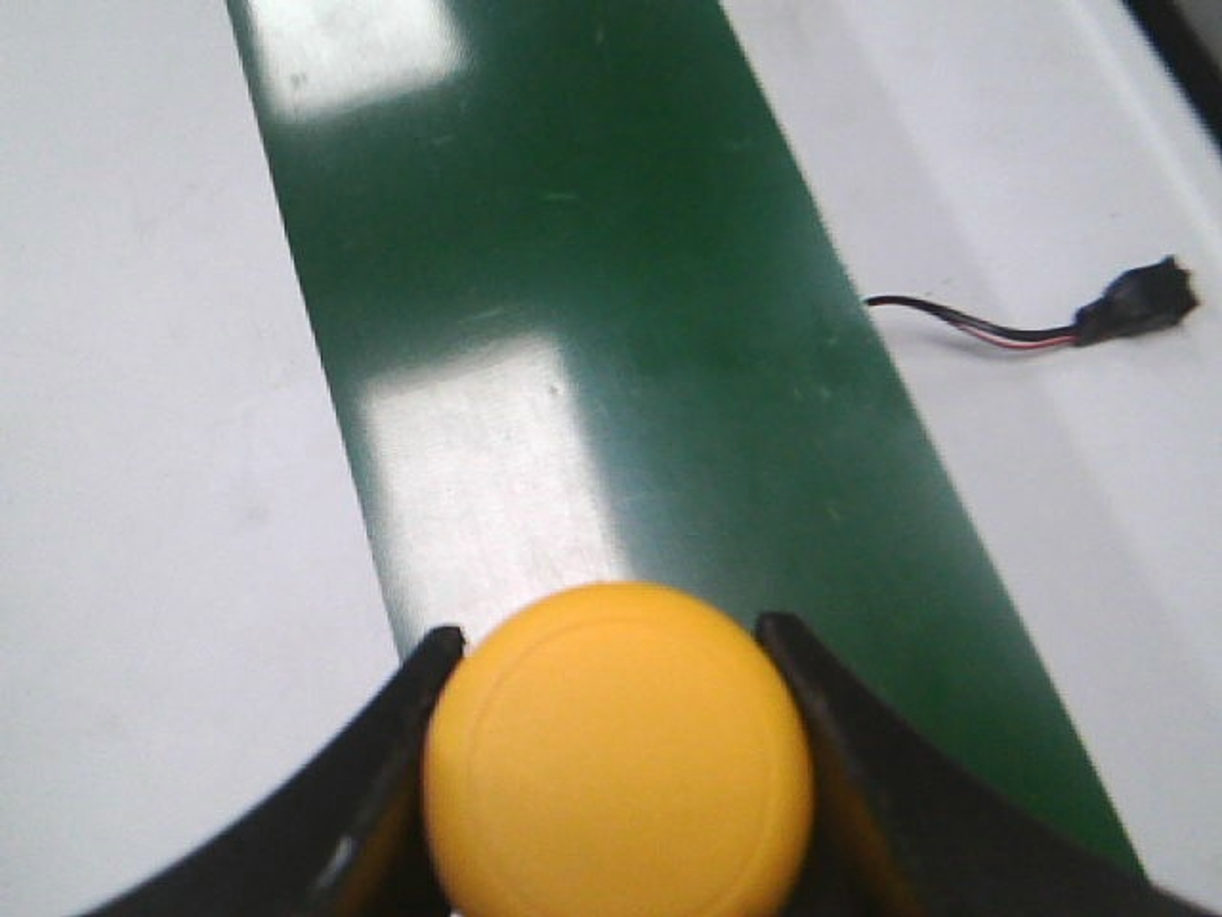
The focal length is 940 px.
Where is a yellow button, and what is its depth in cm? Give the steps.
Position in the image: (617, 759)
Edges: (426, 749), (806, 749)
Span in pixels = 806 - 426 = 380 px
Physical span ≈ 3.5 cm
Distance = focal length · physical span / span in pixels = 940 · 3.5 / 380 = 8.7 cm
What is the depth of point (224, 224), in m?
0.362
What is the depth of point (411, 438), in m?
0.252
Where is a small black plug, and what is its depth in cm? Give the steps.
Position in the image: (1148, 297)
Edges: (1073, 325), (1188, 284)
Span in pixels = √((1188 - 1073)² + (325 - 284)²) = 122 px
Physical span ≈ 4.1 cm
Distance = focal length · physical span / span in pixels = 940 · 4.1 / 122 = 31.6 cm
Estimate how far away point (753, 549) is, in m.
0.236
